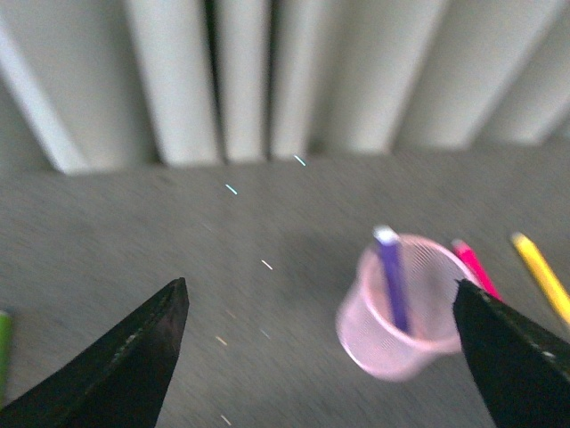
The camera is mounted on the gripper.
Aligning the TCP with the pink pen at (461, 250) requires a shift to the right.
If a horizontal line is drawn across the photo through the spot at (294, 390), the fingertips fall above it.
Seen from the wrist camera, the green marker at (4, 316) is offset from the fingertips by 255 mm to the left.
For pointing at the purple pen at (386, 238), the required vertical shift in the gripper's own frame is down.
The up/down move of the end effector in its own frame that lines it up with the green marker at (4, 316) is 160 mm down.
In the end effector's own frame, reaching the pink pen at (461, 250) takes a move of 192 mm to the right, 162 mm down and 252 mm forward.
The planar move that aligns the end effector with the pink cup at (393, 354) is 71 mm to the right and 146 mm down.
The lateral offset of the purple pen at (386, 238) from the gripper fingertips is 65 mm to the right.
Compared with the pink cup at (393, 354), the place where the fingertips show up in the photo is higher.
